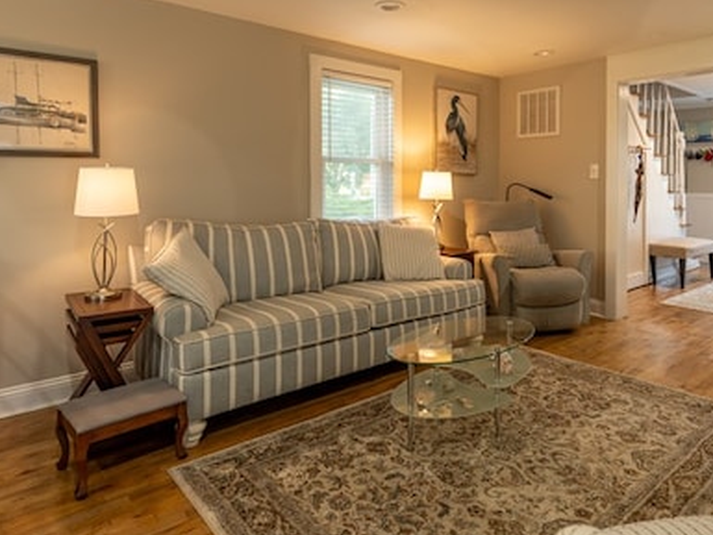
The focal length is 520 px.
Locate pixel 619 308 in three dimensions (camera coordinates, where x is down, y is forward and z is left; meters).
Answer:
(0.35, 4.69, -2.38)

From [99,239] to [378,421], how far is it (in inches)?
75.3

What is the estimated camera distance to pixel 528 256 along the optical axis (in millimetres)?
4482

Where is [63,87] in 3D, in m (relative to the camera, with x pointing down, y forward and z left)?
(-1.00, 2.86, 1.61)

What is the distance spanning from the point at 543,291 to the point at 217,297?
8.32 feet

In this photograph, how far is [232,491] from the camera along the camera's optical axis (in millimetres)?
2155

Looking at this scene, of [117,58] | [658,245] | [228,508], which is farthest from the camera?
[658,245]

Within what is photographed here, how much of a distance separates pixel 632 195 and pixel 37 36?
5743mm

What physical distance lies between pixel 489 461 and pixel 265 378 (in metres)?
1.16

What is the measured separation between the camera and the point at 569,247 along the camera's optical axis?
492cm

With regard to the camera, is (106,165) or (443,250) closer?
(106,165)

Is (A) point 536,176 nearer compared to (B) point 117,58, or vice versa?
(B) point 117,58

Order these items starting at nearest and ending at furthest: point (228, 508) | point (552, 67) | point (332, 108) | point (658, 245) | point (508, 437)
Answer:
point (228, 508) → point (508, 437) → point (332, 108) → point (552, 67) → point (658, 245)

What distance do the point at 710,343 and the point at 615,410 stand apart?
5.84 ft

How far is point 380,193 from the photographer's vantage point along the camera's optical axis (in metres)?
4.48

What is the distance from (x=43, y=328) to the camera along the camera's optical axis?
2.99m

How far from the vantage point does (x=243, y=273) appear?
3184mm

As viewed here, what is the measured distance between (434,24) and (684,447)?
2921 mm

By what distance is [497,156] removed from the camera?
211 inches

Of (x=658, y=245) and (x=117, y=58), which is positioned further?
(x=658, y=245)

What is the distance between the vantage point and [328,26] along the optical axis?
3595 millimetres

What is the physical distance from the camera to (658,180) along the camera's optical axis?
248 inches

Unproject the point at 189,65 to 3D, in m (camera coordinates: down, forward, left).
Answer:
(-1.30, 3.28, 1.06)
